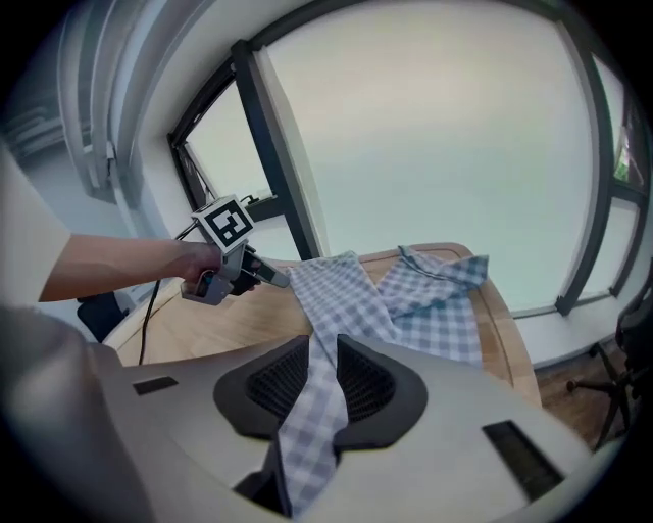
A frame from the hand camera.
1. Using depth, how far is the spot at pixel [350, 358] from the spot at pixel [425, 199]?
Around 68.7 cm.
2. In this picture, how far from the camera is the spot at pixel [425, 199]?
Around 54.8 cm.
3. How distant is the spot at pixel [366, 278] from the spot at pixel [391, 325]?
Around 10.0 cm.
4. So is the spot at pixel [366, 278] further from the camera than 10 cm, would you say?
Yes.
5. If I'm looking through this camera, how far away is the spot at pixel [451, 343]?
Around 13.2 cm.
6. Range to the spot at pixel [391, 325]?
Around 17.4 cm.
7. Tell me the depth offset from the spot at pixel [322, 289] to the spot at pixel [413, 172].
Around 22.0 cm.
